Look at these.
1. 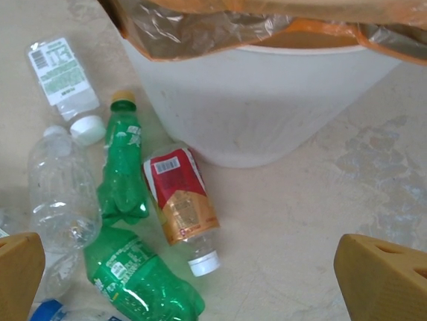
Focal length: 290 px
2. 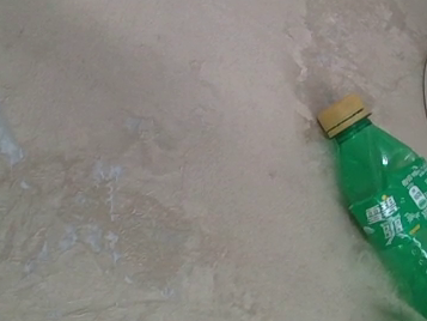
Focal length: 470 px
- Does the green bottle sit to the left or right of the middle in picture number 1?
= left
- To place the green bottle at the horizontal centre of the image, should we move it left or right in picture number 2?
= left
